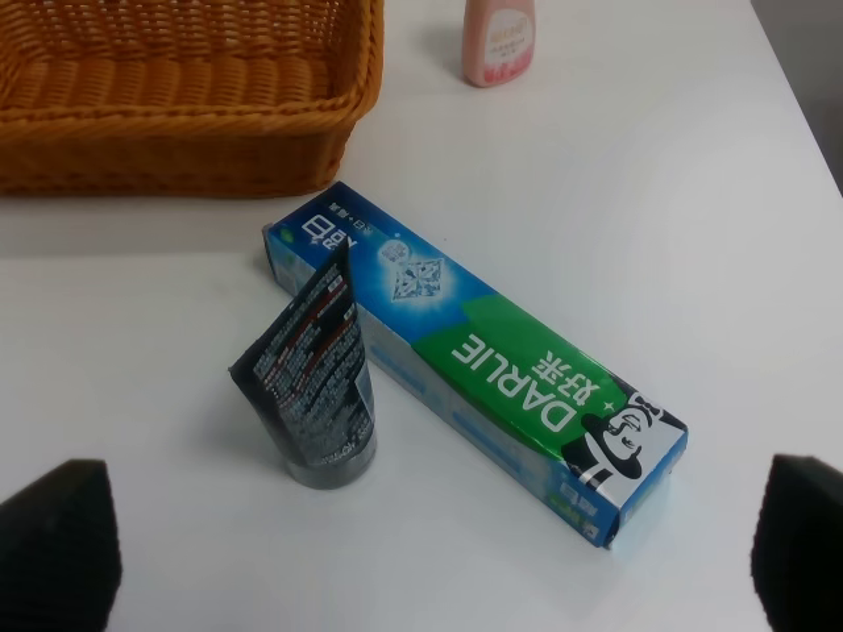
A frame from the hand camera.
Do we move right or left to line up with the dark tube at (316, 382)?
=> Left.
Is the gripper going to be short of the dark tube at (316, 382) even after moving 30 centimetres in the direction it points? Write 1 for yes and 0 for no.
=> 0
